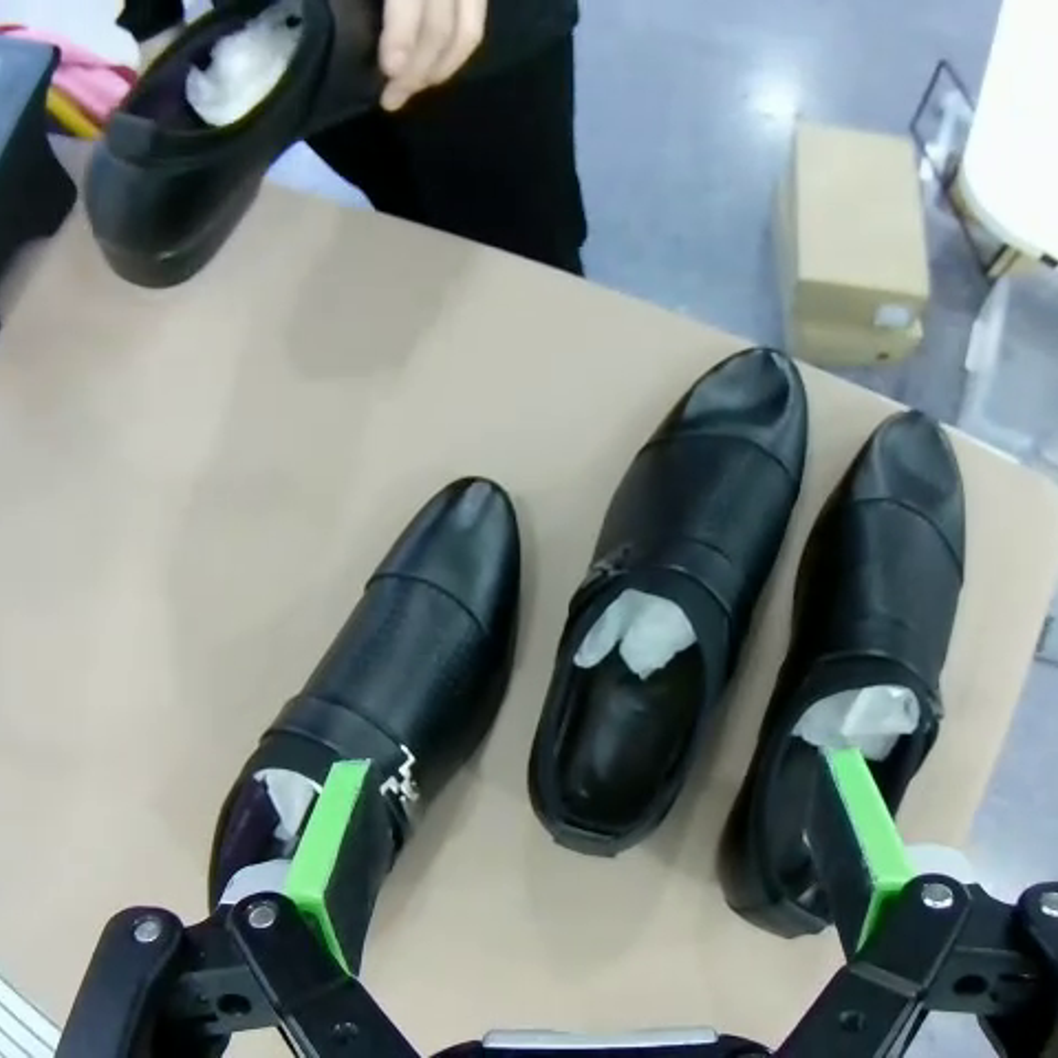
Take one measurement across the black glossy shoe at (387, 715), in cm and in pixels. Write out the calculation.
Actual size: about 8.6 cm
Endpoints: (317, 667), (461, 766)
Apparent size = sqrt((461 - 317)^2 + (766 - 667)^2) = 175 px
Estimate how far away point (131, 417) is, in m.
0.464
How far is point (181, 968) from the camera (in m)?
0.082
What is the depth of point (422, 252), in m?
0.471
